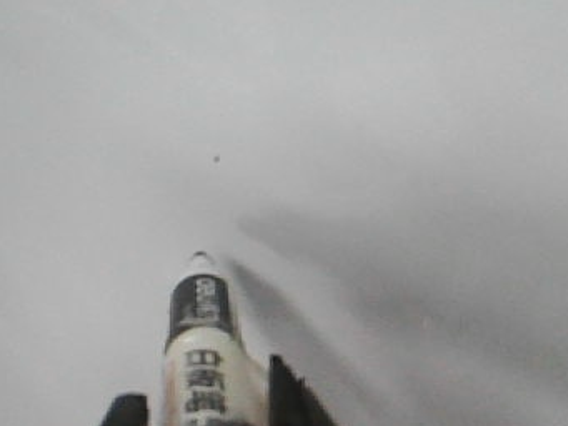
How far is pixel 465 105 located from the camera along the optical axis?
0.531 ft

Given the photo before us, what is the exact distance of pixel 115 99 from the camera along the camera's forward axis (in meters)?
0.22

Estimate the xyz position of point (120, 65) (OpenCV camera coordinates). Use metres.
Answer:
(-0.044, -0.040, 0.217)

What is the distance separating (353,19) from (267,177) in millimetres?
44

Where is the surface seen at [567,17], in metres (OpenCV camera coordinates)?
(0.048, -0.033, 0.145)

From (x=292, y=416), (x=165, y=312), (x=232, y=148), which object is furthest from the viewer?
(x=165, y=312)

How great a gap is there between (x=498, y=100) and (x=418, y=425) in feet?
0.27

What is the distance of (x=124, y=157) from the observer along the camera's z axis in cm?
22.8

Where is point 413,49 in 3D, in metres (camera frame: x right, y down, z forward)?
(0.025, -0.032, 0.164)

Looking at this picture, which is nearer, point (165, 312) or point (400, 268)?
point (400, 268)

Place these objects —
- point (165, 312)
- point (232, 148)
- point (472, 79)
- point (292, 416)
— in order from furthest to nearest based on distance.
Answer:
point (165, 312) > point (232, 148) > point (472, 79) > point (292, 416)

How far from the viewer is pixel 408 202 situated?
0.578 ft

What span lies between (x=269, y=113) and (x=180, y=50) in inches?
1.18

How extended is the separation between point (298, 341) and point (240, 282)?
22mm

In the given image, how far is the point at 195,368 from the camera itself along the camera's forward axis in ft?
0.38

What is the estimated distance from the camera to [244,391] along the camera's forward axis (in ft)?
0.37

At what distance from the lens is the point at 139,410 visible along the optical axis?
0.10 meters

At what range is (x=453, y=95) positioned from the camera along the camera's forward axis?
16.2 centimetres

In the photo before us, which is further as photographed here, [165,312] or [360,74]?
[165,312]

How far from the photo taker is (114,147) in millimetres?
231

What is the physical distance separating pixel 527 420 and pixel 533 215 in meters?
0.05

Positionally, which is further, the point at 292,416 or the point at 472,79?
the point at 472,79

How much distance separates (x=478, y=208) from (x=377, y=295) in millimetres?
34
